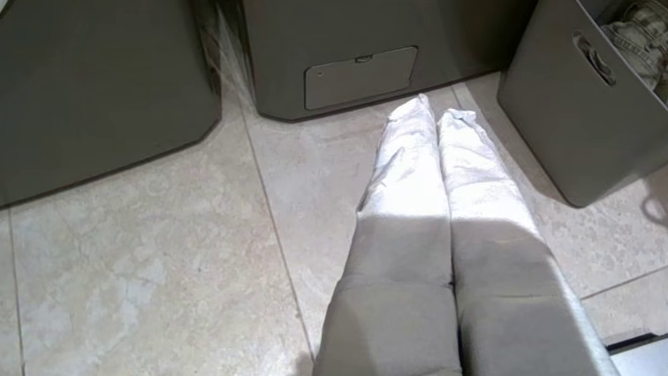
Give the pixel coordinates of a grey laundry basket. <567, 117>
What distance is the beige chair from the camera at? The camera can't see the beige chair from here.
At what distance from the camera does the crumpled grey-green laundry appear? It's about 30.5 inches away.
